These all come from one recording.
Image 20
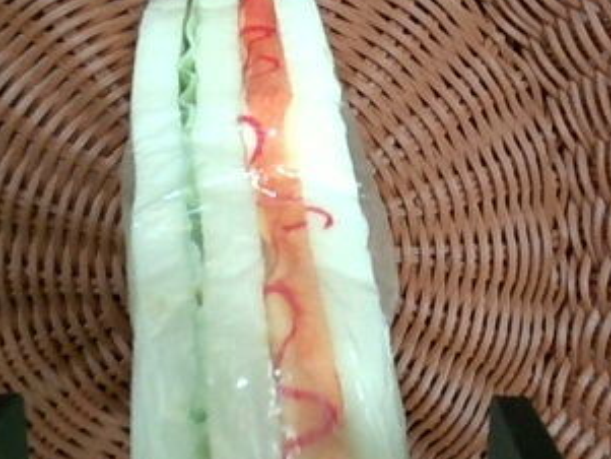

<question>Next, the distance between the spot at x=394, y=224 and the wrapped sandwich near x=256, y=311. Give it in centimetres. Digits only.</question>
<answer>10.3</answer>
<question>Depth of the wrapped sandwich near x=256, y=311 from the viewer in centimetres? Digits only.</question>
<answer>15.4</answer>
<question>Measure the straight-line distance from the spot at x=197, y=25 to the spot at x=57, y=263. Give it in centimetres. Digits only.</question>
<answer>9.3</answer>
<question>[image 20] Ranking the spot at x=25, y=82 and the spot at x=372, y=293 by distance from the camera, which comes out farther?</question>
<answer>spot at x=25, y=82</answer>
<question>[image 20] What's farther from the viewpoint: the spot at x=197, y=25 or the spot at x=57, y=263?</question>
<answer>spot at x=57, y=263</answer>
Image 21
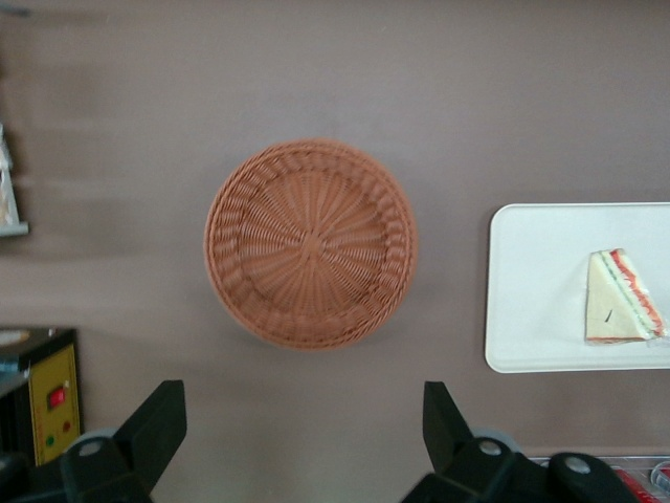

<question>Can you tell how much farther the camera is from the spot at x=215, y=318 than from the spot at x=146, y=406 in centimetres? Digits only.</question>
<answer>50.3</answer>
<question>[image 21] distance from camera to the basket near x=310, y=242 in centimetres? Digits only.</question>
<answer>59.9</answer>
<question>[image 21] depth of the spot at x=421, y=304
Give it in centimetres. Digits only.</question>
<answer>63.2</answer>
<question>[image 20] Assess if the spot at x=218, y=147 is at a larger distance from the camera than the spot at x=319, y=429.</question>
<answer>Yes.</answer>
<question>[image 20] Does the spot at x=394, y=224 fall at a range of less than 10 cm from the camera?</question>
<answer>No.</answer>
